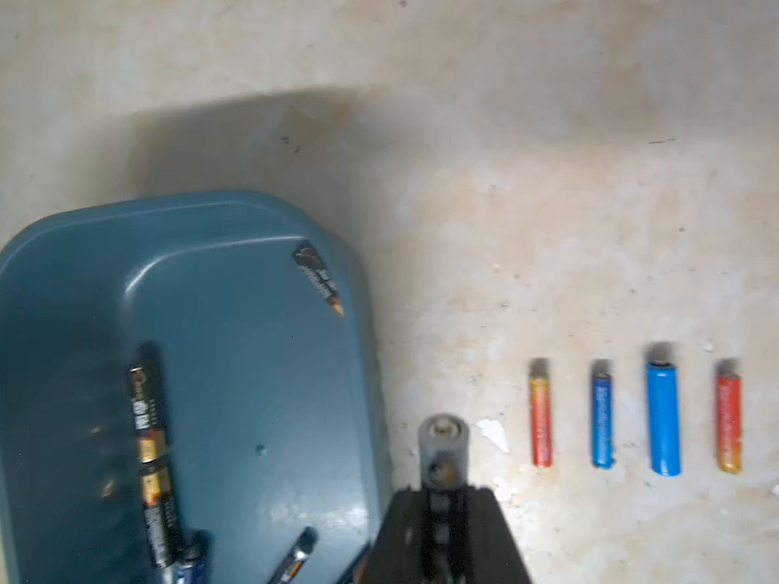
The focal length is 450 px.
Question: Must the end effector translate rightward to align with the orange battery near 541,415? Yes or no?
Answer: Yes.

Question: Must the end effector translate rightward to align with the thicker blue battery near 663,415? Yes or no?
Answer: Yes.

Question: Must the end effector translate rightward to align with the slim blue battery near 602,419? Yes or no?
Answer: Yes.

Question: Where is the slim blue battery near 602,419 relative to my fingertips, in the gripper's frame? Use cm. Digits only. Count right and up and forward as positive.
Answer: (8.6, -7.2, 10.0)

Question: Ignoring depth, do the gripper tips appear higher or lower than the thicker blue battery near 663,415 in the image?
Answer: Lower.

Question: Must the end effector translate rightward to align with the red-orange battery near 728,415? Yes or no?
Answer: Yes.

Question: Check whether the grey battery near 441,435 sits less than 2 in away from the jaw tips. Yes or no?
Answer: Yes.

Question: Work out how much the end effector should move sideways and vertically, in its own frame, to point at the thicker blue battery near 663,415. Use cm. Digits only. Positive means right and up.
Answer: (11.2, -6.7)

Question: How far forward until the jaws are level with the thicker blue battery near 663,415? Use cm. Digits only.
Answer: 9.7

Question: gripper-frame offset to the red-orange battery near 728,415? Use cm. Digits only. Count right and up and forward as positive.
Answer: (14.3, -6.7, 9.8)

